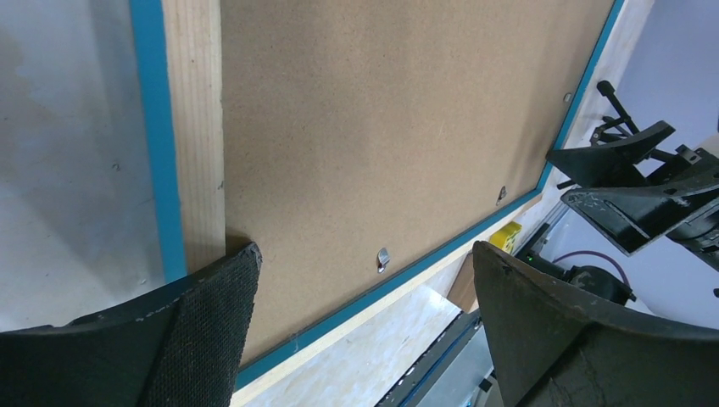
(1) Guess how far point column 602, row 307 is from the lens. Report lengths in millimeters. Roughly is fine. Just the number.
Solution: 82
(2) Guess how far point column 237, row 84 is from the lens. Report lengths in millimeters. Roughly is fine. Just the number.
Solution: 116
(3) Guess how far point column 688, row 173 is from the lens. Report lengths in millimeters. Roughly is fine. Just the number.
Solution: 341
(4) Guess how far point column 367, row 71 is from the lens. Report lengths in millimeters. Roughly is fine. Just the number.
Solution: 156
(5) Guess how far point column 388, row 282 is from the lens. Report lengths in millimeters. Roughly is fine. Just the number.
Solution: 254
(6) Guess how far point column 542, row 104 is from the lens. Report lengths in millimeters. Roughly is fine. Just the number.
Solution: 342
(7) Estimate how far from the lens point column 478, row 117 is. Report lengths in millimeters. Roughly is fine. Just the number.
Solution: 254
